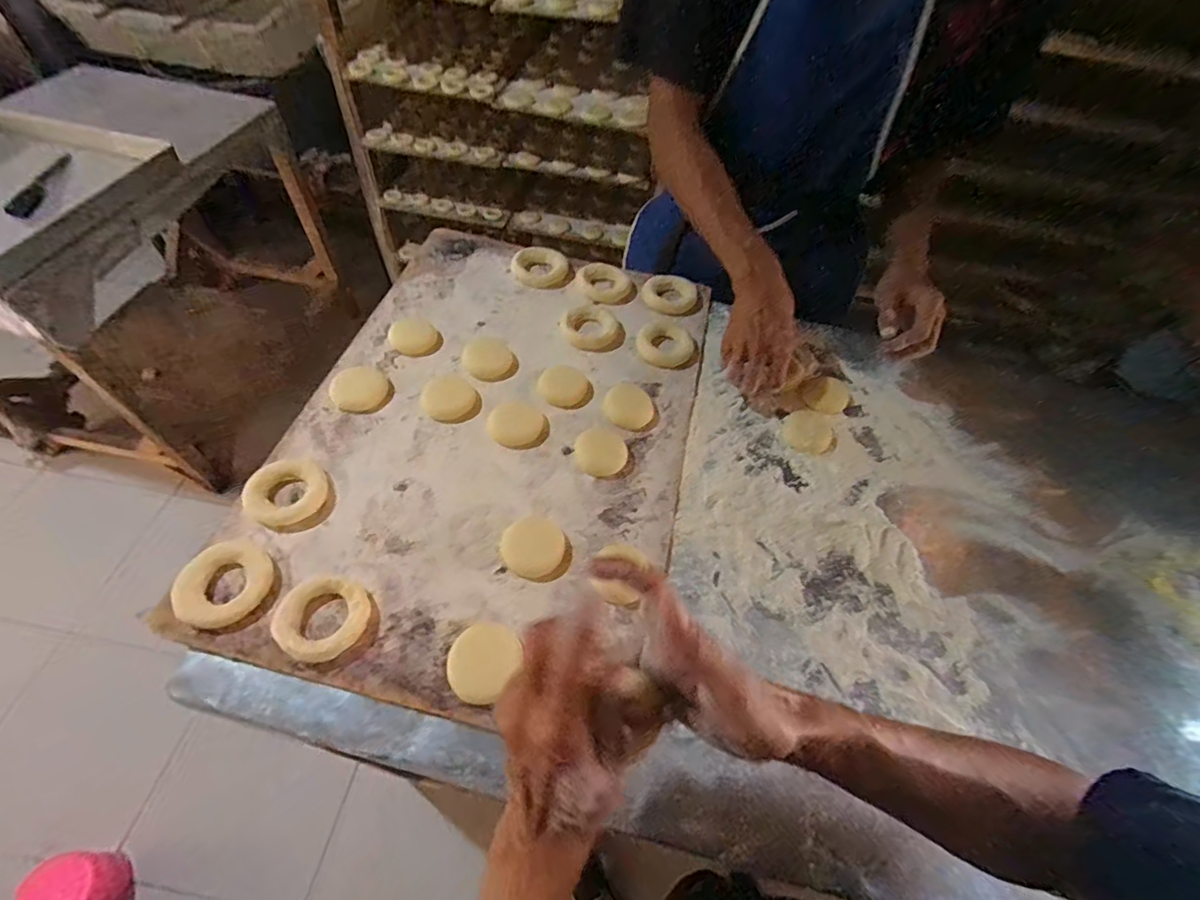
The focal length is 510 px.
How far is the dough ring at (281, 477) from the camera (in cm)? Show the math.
Opposite edges: (240, 496), (332, 495)
Real span ≈ 8.9 cm
Span in pixels = √((332 - 240)² + (496 - 495)²) = 92 px
Distance = focal length × real span / span in pixels = 510 × 8.9 / 92 = 49.3 cm
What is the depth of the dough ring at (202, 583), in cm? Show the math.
Opposite edges: (171, 585), (275, 584)
Real span ≈ 9.0 cm
Span in pixels = √((275 - 171)² + (585 - 584)²) = 104 px
Distance = focal length × real span / span in pixels = 510 × 9.0 / 104 = 44.1 cm
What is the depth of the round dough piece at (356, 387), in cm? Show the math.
Opposite edges: (328, 390), (393, 389)
Real span ≈ 7.3 cm
Span in pixels = √((393 - 328)² + (390 - 389)²) = 65 px
Distance = focal length × real span / span in pixels = 510 × 7.3 / 65 = 57.3 cm
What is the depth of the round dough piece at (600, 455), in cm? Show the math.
Opposite edges: (572, 453), (629, 453)
Real span ≈ 6.3 cm
Span in pixels = 629 - 572 = 57 px
Distance = focal length × real span / span in pixels = 510 × 6.3 / 57 = 56.4 cm
